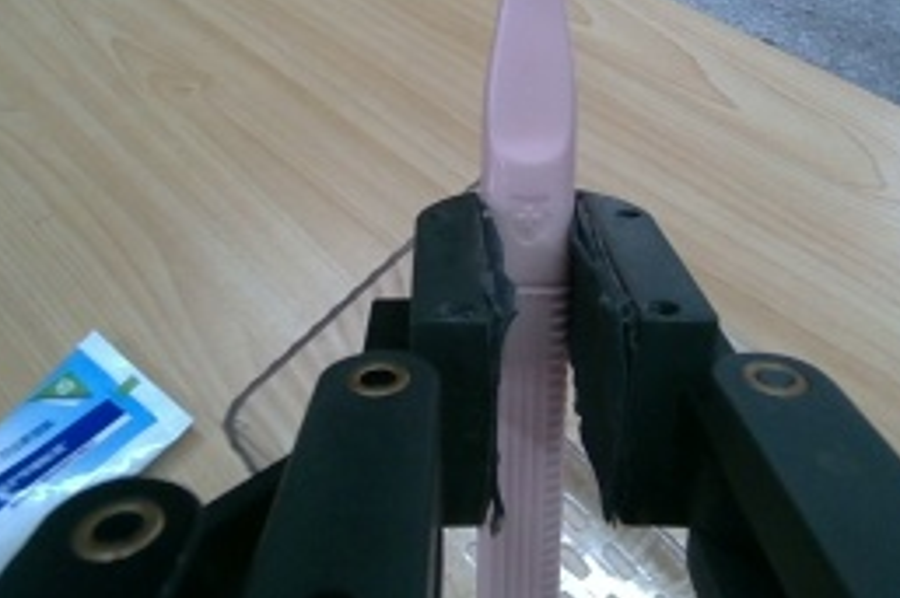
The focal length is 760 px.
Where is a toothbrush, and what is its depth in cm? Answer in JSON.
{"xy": [527, 187], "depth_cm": 9.7}
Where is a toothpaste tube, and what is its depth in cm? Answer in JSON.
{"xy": [99, 421], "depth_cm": 26.5}
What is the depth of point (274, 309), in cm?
30.1
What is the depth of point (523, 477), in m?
0.104
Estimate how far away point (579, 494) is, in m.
0.250
